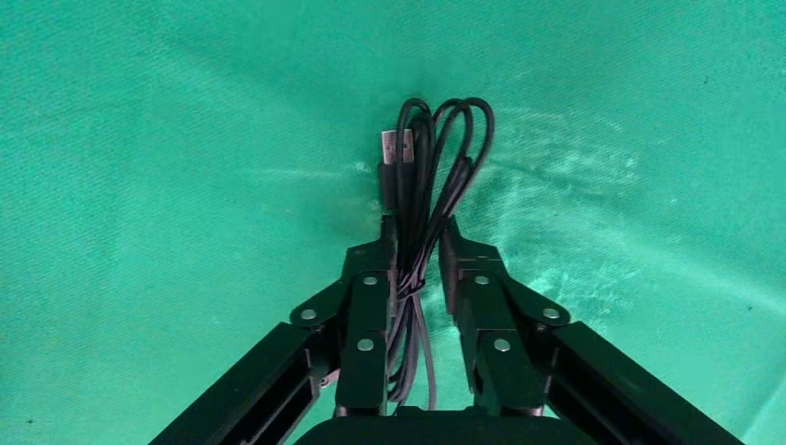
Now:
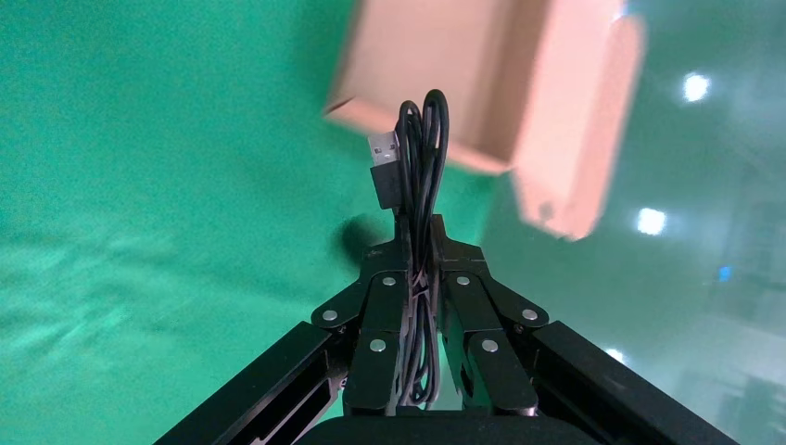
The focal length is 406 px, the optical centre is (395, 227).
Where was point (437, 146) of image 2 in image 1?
moved
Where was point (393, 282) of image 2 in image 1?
on the gripper
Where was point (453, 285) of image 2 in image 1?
on the gripper
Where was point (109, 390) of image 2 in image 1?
hidden
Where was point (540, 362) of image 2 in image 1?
on the gripper
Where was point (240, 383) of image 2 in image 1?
on the gripper
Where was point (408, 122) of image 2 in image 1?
moved
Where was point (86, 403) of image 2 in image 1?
hidden
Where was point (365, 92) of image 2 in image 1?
out of view
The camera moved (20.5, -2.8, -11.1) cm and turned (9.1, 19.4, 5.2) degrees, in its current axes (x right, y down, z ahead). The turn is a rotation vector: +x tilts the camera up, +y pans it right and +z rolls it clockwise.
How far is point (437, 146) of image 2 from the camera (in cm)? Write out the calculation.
Same point in image 1: it moved, so can't triangulate
Depth ≈ 14.7 cm
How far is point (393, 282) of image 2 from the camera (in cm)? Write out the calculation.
Same point in image 1: it moves with the camera, so can't triangulate
Depth ≈ 11.5 cm
